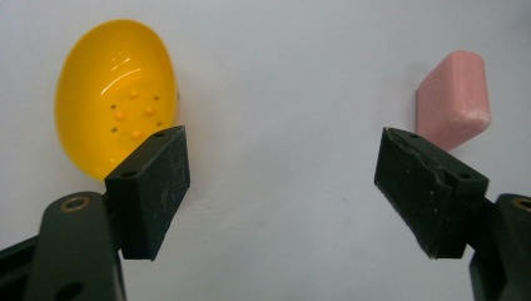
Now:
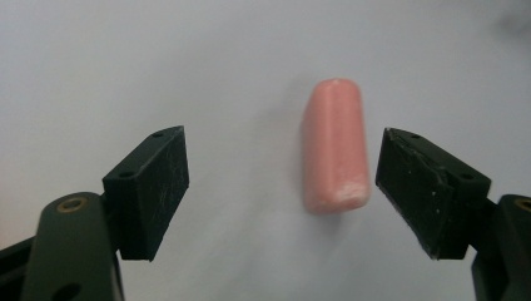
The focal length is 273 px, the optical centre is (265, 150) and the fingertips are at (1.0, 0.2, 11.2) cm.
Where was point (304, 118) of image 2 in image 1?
[422, 86]
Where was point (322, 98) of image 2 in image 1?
[454, 61]
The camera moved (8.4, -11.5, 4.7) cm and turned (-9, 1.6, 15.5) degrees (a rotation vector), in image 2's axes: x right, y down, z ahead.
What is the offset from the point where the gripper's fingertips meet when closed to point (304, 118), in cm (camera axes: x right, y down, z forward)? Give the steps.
Match in image 1: (422, 86)
Lens distortion: small
Without the rotation = (422, 86) rotated by (9, -1.6, -15.5) degrees = (392, -1)
Disparity in y = -1 - 118 = -119 px
Pixels from centre = -1 - 150 = -151 px
Depth = (focal length · move down - pixels from centre · move ahead) / disparity = (273 · (-11.5) - (-151) · 4.7) / (-119) = (-3139.5 - (-709.7)) / (-119) = -2429.8 / (-119) = 20.4 cm
Right of the camera = (x - centre x) · depth / focal length = (304 - 265) · 20.4 / 273 = 2.9 cm
Down from the camera = (y - centre y) · depth / focal length = (118 - 150) · 20.4 / 273 = -2.4 cm
From the fingertips = (right, down, depth) - fingertips = (2.9, -2.4, 20.4) - (1.0, 0.2, 11.2) = (1.9, -2.6, 9.2) cm
Between the fingers? no
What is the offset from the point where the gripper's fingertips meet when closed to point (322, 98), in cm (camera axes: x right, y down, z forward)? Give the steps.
Match in image 1: (454, 61)
Lens distortion: small
Without the rotation = (454, 61) rotated by (9, -1.6, -15.5) degrees = (420, -38)
Disparity in y = -38 - 98 = -136 px
Pixels from centre = -38 - 150 = -188 px
Depth = (focal length · move down - pixels from centre · move ahead) / disparity = (273 · (-11.5) - (-188) · 4.7) / (-136) = (-3139.5 - (-883.6)) / (-136) = -2255.9 / (-136) = 16.6 cm
Right of the camera = (x - centre x) · depth / focal length = (322 - 265) · 16.6 / 273 = 3.5 cm
Down from the camera = (y - centre y) · depth / focal length = (98 - 150) · 16.6 / 273 = -3.2 cm
From the fingertips = (right, down, depth) - fingertips = (3.5, -3.2, 16.6) - (1.0, 0.2, 11.2) = (2.5, -3.4, 5.4) cm
Between the fingers? no
